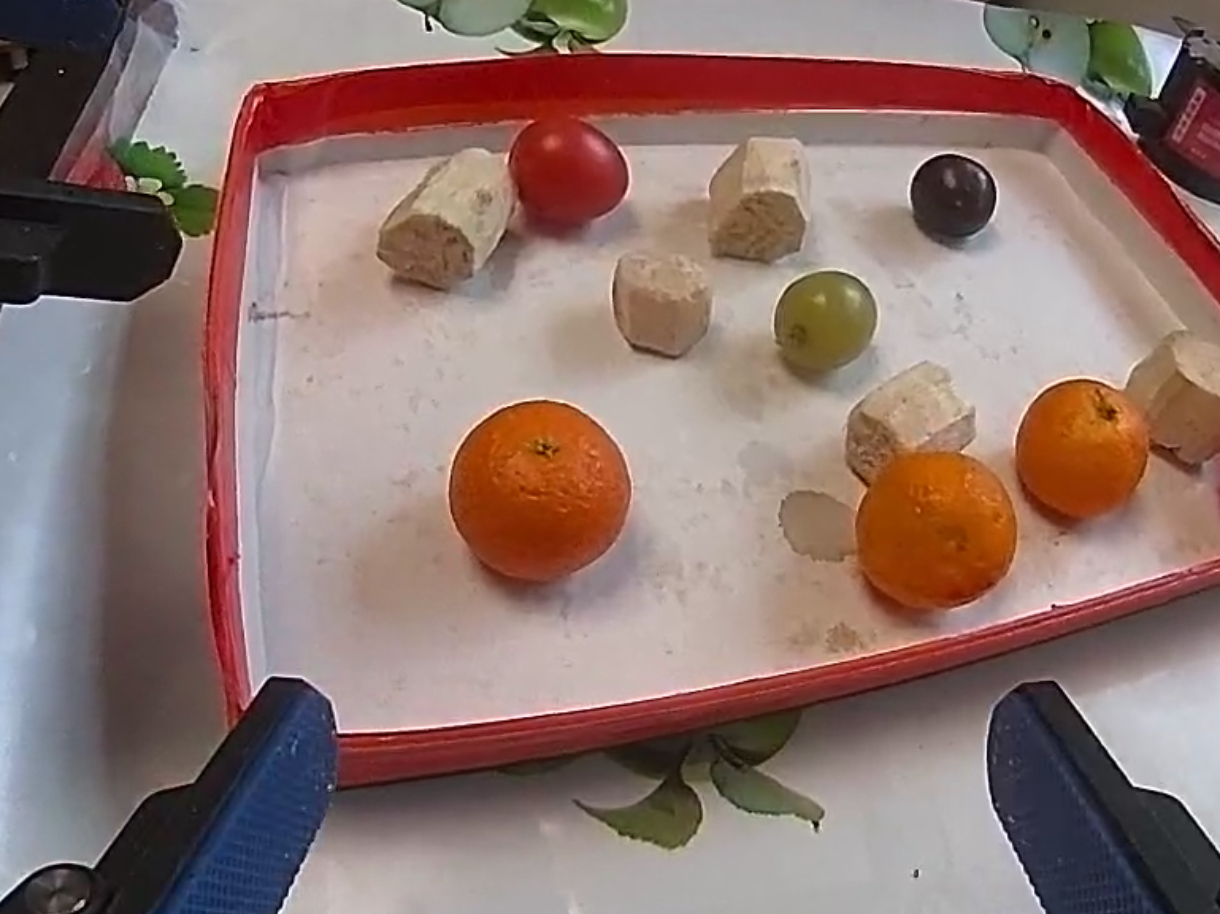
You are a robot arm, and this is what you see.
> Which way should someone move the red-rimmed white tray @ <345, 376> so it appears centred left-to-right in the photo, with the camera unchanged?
right
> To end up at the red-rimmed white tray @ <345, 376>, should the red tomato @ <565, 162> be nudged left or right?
left
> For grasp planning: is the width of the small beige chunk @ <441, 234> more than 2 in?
nope
